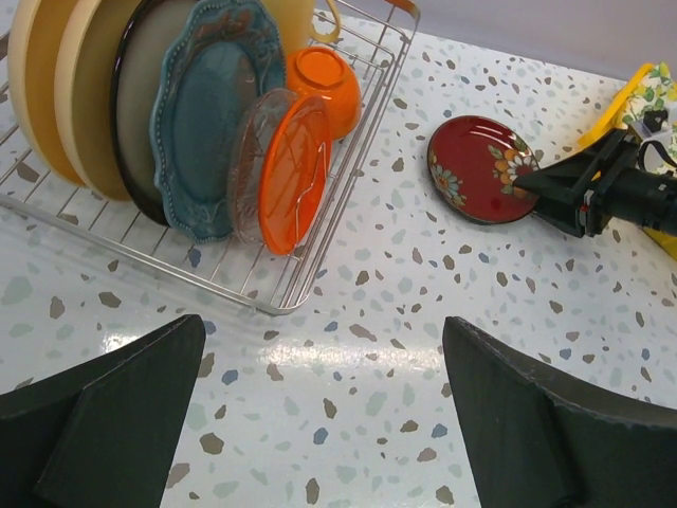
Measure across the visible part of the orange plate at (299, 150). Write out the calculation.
Real size ~ 13.9 cm
Edge pixels: (278, 254), (309, 96)
Size in pixels = sqrt((309 - 278)**2 + (254 - 96)**2) = 161 px
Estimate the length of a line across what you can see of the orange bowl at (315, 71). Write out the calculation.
Real size ~ 9.9 cm
Edge pixels: (297, 52), (358, 122)
Size in pixels = sqrt((358 - 297)**2 + (122 - 52)**2) = 93 px
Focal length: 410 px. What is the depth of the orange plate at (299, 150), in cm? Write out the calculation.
Distance = focal length * real size / size in pixels = 410 * 13.9 / 161 = 35.4 cm
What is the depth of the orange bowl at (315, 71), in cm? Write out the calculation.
Distance = focal length * real size / size in pixels = 410 * 9.9 / 93 = 43.6 cm
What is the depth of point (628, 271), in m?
0.556
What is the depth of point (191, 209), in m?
0.331
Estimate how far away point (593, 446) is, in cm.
6.2
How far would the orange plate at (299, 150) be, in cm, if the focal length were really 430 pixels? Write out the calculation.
Distance = focal length * real size / size in pixels = 430 * 13.9 / 161 = 37.1 cm
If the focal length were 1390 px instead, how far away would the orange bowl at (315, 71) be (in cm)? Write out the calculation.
Distance = focal length * real size / size in pixels = 1390 * 9.9 / 93 = 148.0 cm
